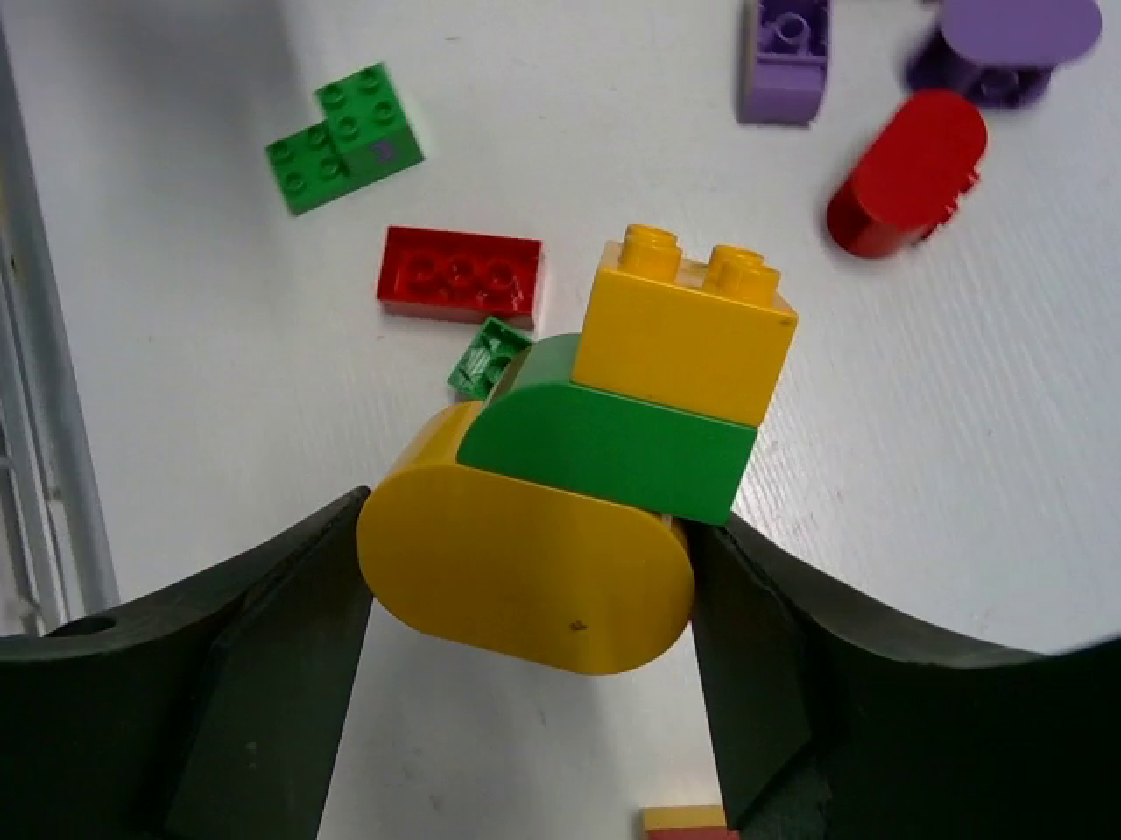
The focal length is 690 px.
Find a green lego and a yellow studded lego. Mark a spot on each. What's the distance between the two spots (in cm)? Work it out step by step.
Green lego: at (500, 342), depth ~ 27.1 cm
Yellow studded lego: at (683, 333), depth ~ 10.7 cm
Offset across the image ~ 4.7 cm
Depth offset = 27.1 - 10.7 = 16.4 cm
Straight-line distance = sqrt(offset across the image**2 + depth offset**2) = sqrt(4.7**2 + 16.4**2) = 17.1 cm
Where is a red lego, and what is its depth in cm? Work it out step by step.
Pixel: (445, 275)
Edge pixels: (382, 268), (536, 284)
Span in the image = sqrt((536 - 382)**2 + (284 - 268)**2) = 155 px
Real span ~ 6.3 cm
Distance from the camera = focal length * real span / span in the image = 690 * 6.3 / 155 = 28.0 cm
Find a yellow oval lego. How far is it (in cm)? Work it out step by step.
Pixel: (535, 573)
Edge pixels: (387, 478), (664, 649)
Span in the image = sqrt((664 - 387)**2 + (649 - 478)**2) = 326 px
Real span ~ 5.9 cm
Distance from the camera = focal length * real span / span in the image = 690 * 5.9 / 326 = 12.5 cm
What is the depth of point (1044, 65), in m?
0.27
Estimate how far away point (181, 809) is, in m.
0.07
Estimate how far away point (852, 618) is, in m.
0.08
